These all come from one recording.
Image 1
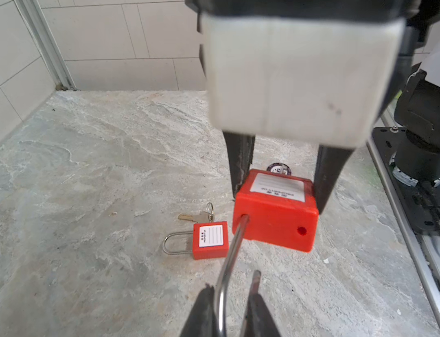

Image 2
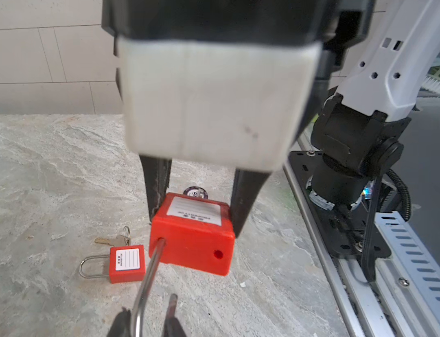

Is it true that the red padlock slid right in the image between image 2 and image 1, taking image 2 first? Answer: yes
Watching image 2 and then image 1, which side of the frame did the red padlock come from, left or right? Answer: left
